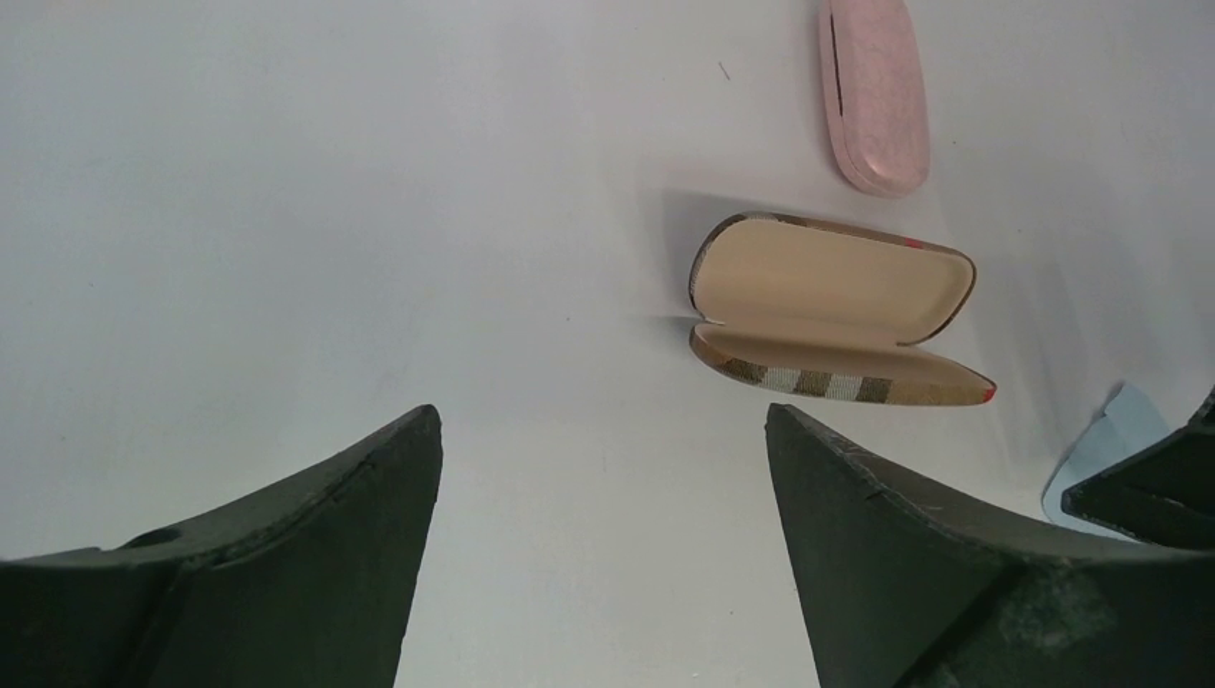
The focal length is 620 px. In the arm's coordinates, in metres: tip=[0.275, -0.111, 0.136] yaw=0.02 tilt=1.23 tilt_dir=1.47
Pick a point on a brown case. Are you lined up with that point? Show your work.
Brown case: at (831, 301)
Where the gripper would land if lowered vertically: (512, 480)
Error right in the picture ≈ 0.160 m
Error up in the picture ≈ 0.094 m
Picture right, in the arm's axes = (cos(yaw), sin(yaw)) = (cos(0.02), sin(0.02)) = (1.000, 0.020)
Picture up, in the arm's axes = (-sin(yaw), cos(yaw)) = (-0.020, 1.000)
Move = error right · picture right + error up · picture up = 0.160 · (1.000, 0.020) + 0.094 · (-0.020, 1.000) = (0.158, 0.097) m
Target = tip + move = (0.275, -0.111) + (0.158, 0.097) = (0.433, -0.014) m
Length of the move = √(0.158² + 0.097²) = 0.185 m
Lined up (within 0.02 m)? 0.185 ≥ 0.02, so no
